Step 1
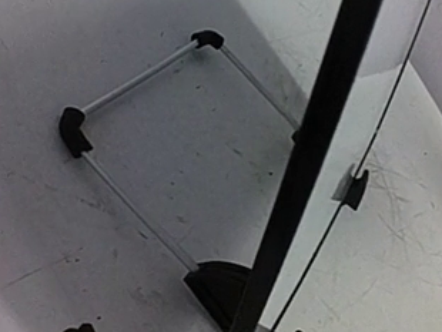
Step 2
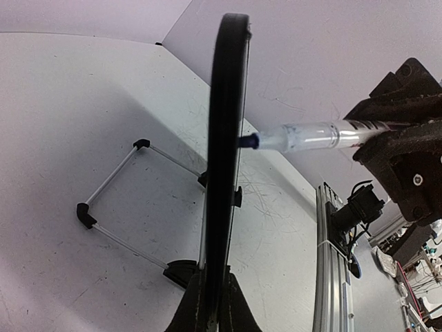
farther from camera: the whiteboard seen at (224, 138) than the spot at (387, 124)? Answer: no
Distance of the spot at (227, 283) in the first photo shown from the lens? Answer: 23.4 centimetres
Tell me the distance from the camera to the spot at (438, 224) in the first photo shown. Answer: 48.9 centimetres
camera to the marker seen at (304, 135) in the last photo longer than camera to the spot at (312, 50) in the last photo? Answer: no
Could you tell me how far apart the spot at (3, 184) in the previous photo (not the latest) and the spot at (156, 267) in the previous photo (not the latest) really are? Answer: 8.4 centimetres
